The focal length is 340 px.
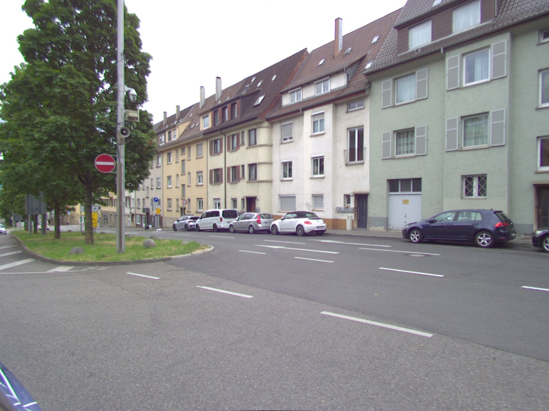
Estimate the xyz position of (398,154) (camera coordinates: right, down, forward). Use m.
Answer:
(7.43, -2.99, 20.59)

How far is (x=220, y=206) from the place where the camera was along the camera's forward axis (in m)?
34.6

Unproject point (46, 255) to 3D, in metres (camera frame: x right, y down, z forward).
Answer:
(-8.30, 1.76, 12.43)

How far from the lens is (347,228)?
22.7m

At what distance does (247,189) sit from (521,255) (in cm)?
2250

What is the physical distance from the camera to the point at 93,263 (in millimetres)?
10358

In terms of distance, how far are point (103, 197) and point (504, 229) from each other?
19.7 m

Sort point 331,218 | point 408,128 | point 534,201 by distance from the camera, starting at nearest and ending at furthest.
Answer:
point 534,201 → point 408,128 → point 331,218

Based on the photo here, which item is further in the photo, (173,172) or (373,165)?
(173,172)

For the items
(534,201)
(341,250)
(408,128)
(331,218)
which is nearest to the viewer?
(341,250)

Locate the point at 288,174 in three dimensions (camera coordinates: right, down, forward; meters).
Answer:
(1.15, -2.48, 27.98)

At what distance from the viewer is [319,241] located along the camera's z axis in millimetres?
17338

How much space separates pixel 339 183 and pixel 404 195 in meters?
4.74

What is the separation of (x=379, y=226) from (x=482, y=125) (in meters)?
7.62

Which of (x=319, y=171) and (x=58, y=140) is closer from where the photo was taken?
(x=58, y=140)

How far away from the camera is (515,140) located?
15426 millimetres

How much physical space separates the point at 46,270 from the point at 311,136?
19.1 metres

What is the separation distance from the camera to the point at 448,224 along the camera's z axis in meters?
13.8

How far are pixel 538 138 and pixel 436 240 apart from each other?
636 centimetres

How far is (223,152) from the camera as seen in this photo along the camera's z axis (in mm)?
33881

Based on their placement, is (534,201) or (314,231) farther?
(314,231)

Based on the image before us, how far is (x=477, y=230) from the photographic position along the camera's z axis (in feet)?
42.5

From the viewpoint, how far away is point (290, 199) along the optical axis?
27.8 metres
